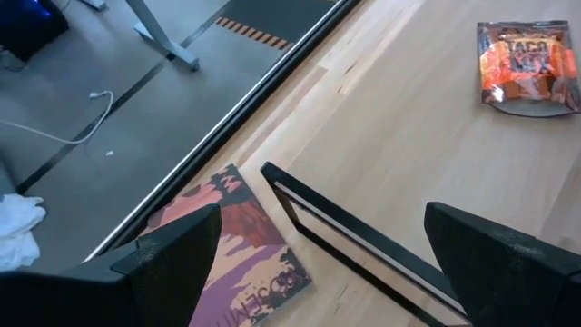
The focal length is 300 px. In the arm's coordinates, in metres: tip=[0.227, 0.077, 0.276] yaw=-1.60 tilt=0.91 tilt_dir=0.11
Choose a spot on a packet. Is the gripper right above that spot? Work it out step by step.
Packet: at (525, 50)
Going straight down, the gripper lands at: (344, 305)
Gap right in the image ≈ 0.197 m
Gap up in the image ≈ 0.203 m
Image right, in the arm's axes = (cos(yaw), sin(yaw)) = (cos(-1.60), sin(-1.60)) = (-0.029, -1.000)
Image up, in the arm's axes = (-sin(yaw), cos(yaw)) = (1.000, -0.029)
Move = gap right · image right + gap up · image up = 0.197 · (-0.029, -1.000) + 0.203 · (1.000, -0.029) = (0.197, -0.203) m
New position = tip + move = (0.227, 0.077) + (0.197, -0.203) = (0.424, -0.126) m
Length of the move = √(0.197² + (-0.203)²) = 0.283 m
Lined up (within 0.02 m)? 0.283 ≥ 0.02, so no
